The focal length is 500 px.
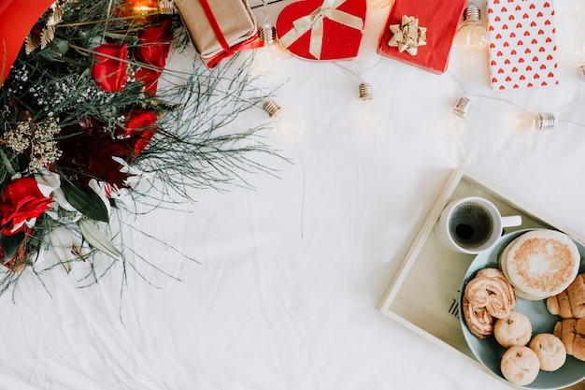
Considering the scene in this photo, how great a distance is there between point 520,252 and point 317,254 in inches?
14.2

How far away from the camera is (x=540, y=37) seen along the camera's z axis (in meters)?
0.91

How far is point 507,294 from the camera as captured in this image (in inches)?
34.1

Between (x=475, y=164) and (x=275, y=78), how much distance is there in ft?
1.36

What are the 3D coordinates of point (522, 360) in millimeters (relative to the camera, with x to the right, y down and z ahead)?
(396, 284, 856)

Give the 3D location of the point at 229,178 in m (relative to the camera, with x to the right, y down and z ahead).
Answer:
(-0.12, -0.03, 0.95)

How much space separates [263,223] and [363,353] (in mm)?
316

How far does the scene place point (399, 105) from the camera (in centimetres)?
94

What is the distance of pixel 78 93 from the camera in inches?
28.0

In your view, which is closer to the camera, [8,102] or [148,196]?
[8,102]

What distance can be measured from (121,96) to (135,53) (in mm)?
87

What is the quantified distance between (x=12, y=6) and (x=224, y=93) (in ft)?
1.47

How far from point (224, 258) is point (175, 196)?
6.0 inches

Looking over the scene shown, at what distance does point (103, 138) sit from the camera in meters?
0.71

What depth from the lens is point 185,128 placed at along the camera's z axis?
0.94 m

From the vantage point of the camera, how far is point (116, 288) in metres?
0.97

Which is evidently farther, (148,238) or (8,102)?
(148,238)

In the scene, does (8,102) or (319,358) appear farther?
(319,358)

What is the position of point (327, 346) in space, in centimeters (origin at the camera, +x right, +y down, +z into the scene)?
(7, 29, 96)

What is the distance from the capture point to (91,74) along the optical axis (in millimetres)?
697

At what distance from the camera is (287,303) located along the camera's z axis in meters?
0.96
